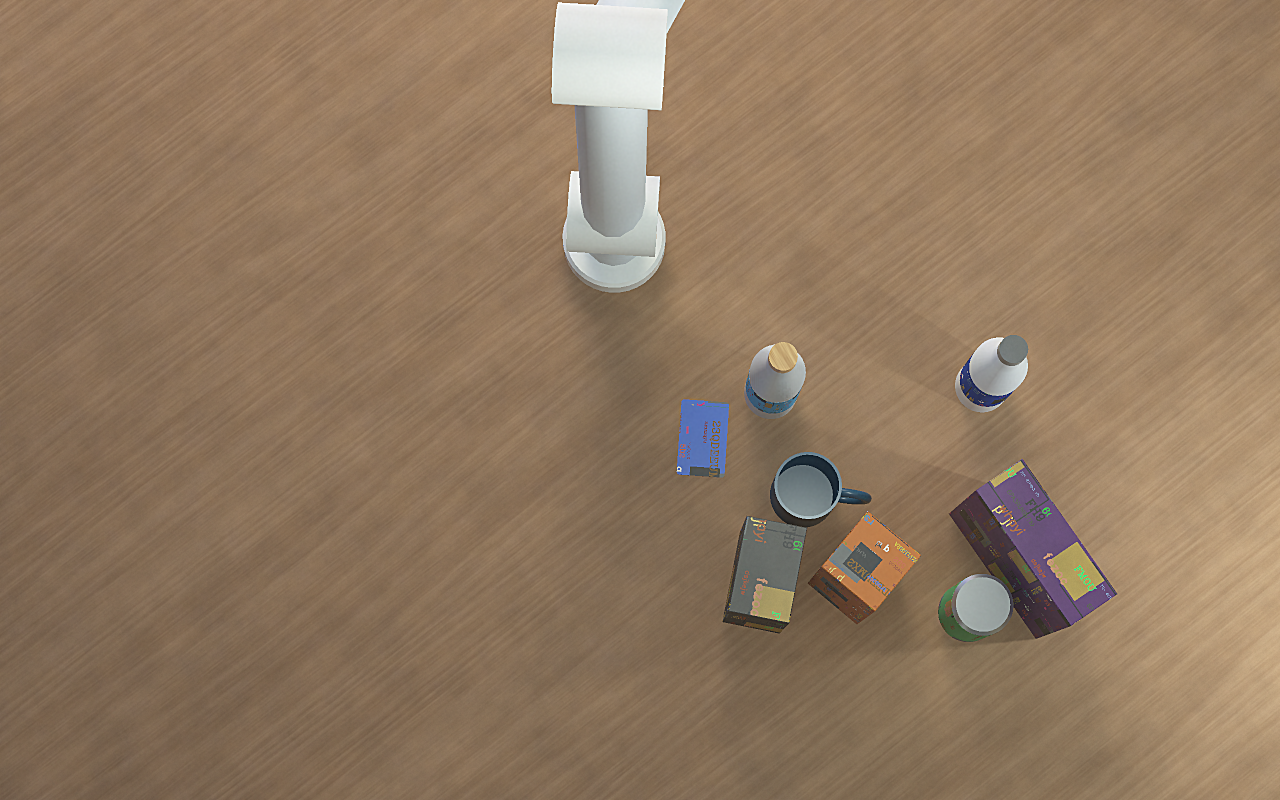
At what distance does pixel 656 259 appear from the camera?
2666 mm

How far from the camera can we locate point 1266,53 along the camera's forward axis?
9.000ft

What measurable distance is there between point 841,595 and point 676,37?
690 mm

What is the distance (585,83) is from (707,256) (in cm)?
67.7

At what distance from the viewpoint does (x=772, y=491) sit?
8.561 feet

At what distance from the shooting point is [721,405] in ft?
8.772

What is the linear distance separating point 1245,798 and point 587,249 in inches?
37.13

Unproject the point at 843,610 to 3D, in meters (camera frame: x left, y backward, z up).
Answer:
(-0.225, -2.614, -0.233)

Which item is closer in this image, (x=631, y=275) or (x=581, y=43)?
(x=581, y=43)

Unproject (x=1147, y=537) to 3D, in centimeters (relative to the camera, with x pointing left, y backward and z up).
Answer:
(-56.9, -265.2, -15.4)

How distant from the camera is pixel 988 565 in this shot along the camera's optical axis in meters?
2.625

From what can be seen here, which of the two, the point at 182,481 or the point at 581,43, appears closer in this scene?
the point at 581,43

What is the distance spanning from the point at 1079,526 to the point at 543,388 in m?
0.623

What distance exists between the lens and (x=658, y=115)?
2.729 meters

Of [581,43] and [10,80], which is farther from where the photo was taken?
[10,80]

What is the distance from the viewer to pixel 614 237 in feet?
8.308

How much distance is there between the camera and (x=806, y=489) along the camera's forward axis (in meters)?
2.655
